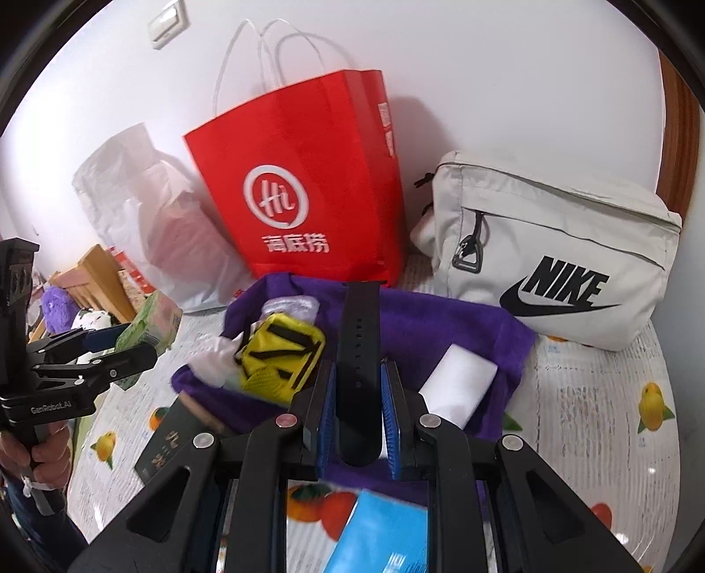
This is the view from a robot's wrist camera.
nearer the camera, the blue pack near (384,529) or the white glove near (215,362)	the blue pack
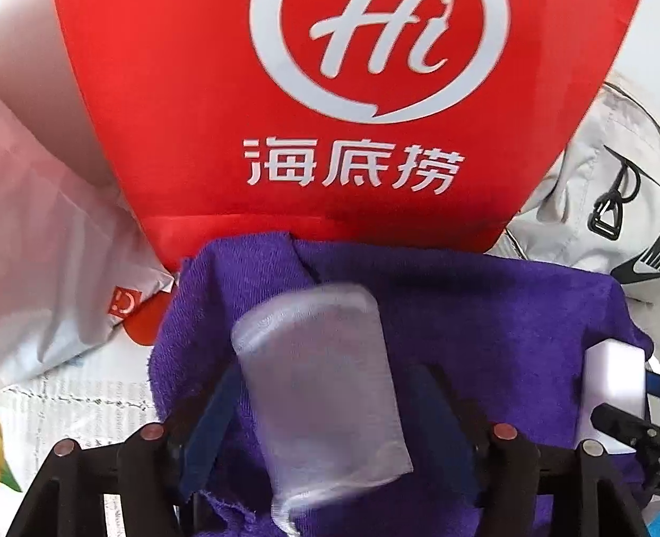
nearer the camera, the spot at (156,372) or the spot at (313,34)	the spot at (313,34)
